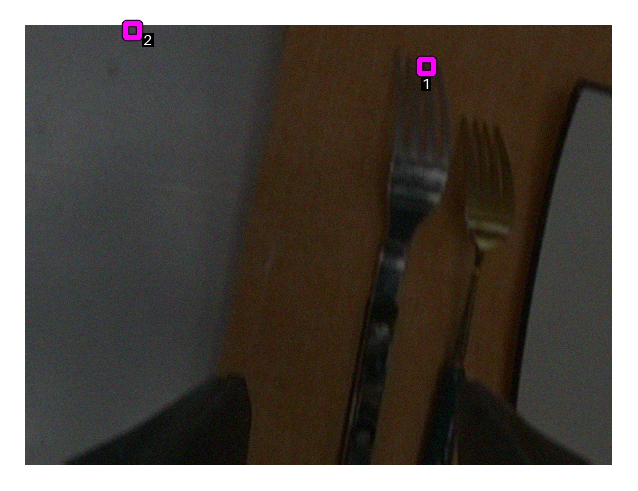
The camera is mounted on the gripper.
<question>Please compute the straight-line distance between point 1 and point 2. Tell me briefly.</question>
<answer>The Euclidean distance from point 1 to point 2 measures 11.0 cm.</answer>
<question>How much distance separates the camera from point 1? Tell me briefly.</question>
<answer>In this image, the depth of point 1 is roughly 26.6 cm.</answer>
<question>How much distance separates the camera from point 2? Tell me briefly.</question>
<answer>Measured from the camera, point 2 is 25.3 cm away.</answer>
